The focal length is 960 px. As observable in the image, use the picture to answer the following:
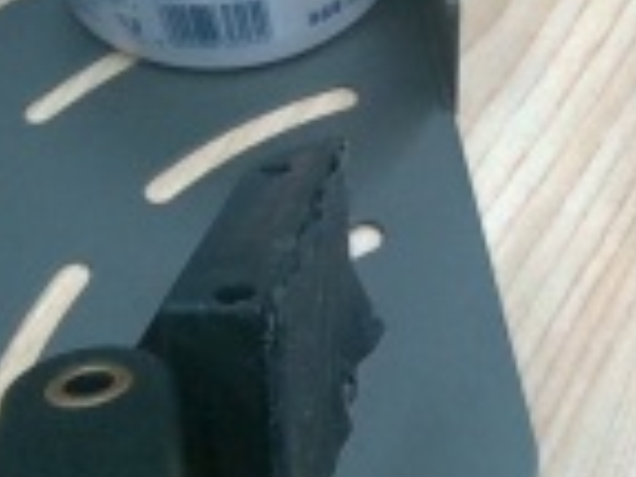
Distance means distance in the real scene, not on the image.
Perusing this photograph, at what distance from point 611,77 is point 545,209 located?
0.149ft

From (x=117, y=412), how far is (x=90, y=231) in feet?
0.529

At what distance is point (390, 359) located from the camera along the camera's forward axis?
0.202m

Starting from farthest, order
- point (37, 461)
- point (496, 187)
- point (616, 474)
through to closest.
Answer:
1. point (496, 187)
2. point (616, 474)
3. point (37, 461)

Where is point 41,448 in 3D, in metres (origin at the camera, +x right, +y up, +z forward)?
(-0.018, -0.014, 0.068)

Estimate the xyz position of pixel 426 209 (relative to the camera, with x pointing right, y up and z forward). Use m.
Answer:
(0.025, 0.007, 0.219)

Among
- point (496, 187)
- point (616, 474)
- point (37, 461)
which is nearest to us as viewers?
point (37, 461)

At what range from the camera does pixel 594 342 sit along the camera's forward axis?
0.659 feet

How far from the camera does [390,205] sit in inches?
8.72

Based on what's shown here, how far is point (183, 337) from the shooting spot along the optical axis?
7.8cm

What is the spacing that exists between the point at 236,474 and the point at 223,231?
0.022m

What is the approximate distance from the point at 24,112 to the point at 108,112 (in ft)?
0.067

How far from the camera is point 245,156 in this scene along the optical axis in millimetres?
233

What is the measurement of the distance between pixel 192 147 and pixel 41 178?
1.38 inches

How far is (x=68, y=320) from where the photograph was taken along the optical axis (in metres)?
0.216

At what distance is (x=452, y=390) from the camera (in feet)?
0.646

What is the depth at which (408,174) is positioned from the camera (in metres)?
0.225

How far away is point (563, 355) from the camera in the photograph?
0.656ft

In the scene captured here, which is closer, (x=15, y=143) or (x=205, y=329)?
(x=205, y=329)

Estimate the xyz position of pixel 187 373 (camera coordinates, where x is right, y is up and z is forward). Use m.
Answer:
(-0.010, -0.011, 0.078)

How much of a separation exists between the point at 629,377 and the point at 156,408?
0.148m

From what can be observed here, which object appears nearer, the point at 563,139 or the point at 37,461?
the point at 37,461

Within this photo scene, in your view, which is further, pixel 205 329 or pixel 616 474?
pixel 616 474
